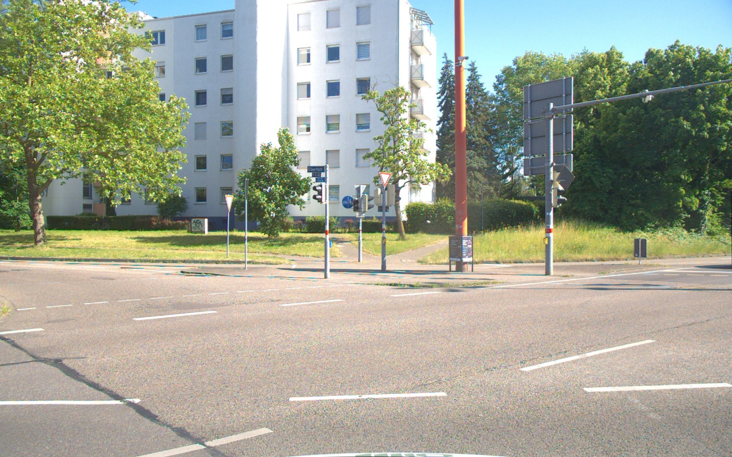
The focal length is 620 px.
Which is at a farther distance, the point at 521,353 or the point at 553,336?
the point at 553,336

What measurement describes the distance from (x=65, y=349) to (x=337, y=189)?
42888 millimetres

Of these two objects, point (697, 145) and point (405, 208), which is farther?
point (405, 208)

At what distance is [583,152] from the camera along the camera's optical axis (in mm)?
41324

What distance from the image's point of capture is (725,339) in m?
8.49

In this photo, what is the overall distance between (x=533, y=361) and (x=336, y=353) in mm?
2442

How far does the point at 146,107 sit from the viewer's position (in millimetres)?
32134

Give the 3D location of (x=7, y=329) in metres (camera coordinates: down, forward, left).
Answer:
(1.66, 10.21, 6.05)

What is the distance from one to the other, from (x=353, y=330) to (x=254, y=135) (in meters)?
40.8

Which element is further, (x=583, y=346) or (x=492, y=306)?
(x=492, y=306)

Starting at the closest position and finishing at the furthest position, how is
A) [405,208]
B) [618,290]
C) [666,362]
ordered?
[666,362] < [618,290] < [405,208]

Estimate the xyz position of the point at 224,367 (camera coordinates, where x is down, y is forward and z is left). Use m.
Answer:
(1.59, 7.22, 1.73)

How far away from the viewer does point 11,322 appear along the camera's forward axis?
431 inches

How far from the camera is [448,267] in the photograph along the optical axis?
26.5 m

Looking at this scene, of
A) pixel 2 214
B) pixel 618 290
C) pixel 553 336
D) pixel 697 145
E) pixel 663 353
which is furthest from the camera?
pixel 2 214

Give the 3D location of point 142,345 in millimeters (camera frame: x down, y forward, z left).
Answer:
(1642, 8773, 3266)

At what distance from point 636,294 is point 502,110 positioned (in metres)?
64.1

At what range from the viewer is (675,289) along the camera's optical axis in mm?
15349

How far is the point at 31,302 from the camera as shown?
13399mm

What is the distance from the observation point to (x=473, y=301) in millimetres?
13380

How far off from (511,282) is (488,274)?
2434 mm

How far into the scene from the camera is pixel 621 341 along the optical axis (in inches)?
337

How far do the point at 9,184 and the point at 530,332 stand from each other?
1956 inches
